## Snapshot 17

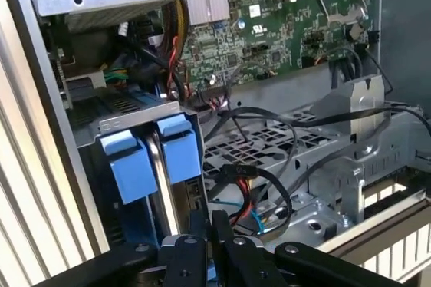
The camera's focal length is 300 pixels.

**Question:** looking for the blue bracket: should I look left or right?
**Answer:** Left.

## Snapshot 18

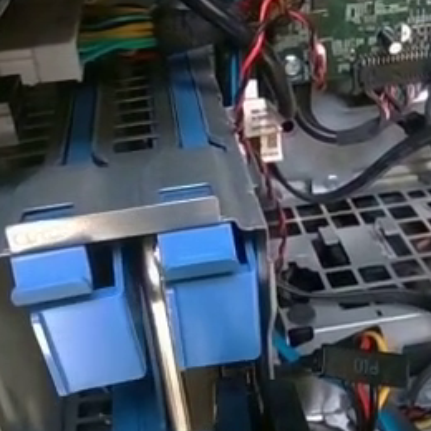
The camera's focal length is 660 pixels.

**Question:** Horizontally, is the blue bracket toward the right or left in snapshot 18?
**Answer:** Left.

